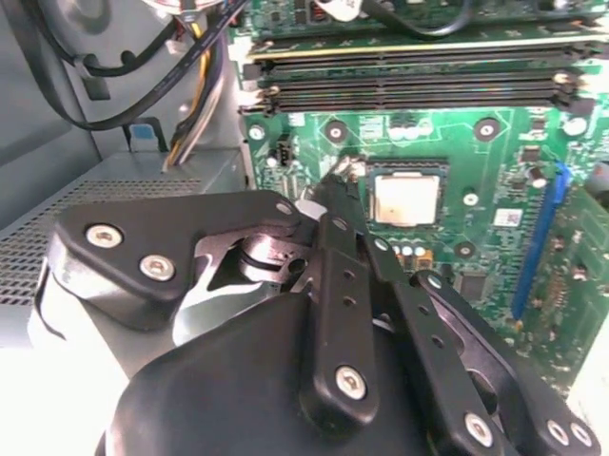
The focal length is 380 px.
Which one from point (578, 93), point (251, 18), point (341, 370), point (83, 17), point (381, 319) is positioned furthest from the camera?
point (83, 17)

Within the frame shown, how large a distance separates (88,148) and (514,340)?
0.317 m

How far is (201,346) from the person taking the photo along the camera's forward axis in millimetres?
66

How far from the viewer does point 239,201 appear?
0.348 feet

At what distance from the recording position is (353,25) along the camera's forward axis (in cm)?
16.7

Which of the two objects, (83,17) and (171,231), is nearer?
(171,231)

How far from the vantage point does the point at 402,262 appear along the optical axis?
0.238 meters

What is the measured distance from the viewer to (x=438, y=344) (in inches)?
3.39

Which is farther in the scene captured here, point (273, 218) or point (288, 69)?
point (288, 69)

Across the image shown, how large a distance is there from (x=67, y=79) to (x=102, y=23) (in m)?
0.044

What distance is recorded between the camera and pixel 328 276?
89mm

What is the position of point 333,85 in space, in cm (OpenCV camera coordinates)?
(1.5, -6.9, 18.4)

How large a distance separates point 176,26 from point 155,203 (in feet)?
0.465

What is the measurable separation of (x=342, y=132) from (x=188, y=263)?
144 mm

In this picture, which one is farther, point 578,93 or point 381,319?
point 578,93

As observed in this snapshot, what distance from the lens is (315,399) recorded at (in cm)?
6.1

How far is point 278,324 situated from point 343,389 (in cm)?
2.2

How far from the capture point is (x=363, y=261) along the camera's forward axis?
0.392 feet

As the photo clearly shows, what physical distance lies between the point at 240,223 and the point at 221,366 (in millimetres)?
42

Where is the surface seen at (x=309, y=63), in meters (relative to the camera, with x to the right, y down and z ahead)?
(0.003, -0.078, 0.179)

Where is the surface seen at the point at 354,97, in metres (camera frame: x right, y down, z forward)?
(0.025, -0.063, 0.184)

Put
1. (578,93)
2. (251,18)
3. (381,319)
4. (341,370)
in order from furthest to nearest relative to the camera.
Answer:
(251,18) → (578,93) → (381,319) → (341,370)

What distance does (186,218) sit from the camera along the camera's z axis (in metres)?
0.089
